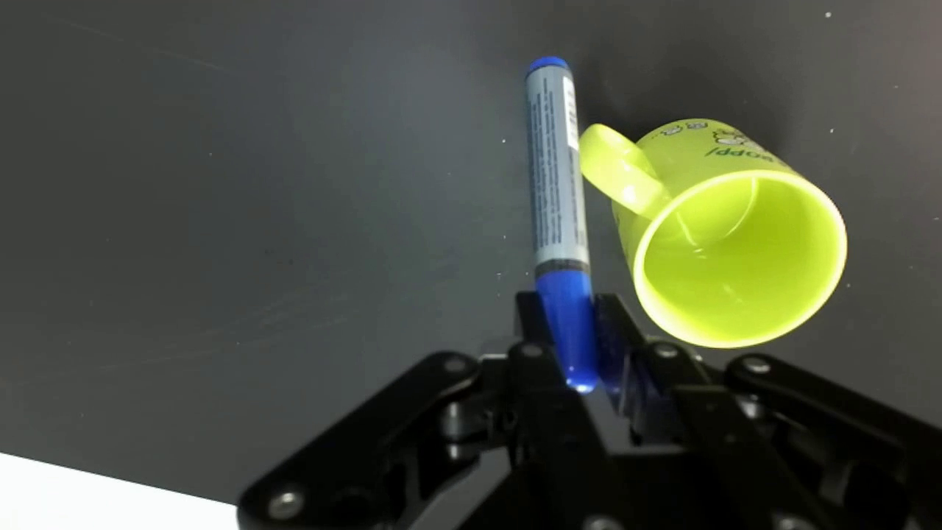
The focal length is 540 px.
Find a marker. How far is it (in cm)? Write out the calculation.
Location: (564, 284)
Edge pixels: (532, 227), (585, 223)
Apparent size = sqrt((585 - 532)**2 + (227 - 223)**2) = 53 px
Physical size ~ 1.8 cm
Depth = focal length * physical size / apparent size = 540 * 1.8 / 53 = 18.3 cm
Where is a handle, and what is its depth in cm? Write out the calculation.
Location: (616, 166)
Edge pixels: (604, 193), (640, 149)
Apparent size = sqrt((640 - 604)**2 + (193 - 149)**2) = 57 px
Physical size ~ 2.6 cm
Depth = focal length * physical size / apparent size = 540 * 2.6 / 57 = 24.6 cm
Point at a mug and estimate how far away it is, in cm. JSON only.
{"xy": [731, 227], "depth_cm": 30.8}
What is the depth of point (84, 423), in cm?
47.2
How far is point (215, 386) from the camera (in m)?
0.434
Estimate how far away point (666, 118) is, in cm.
29.9
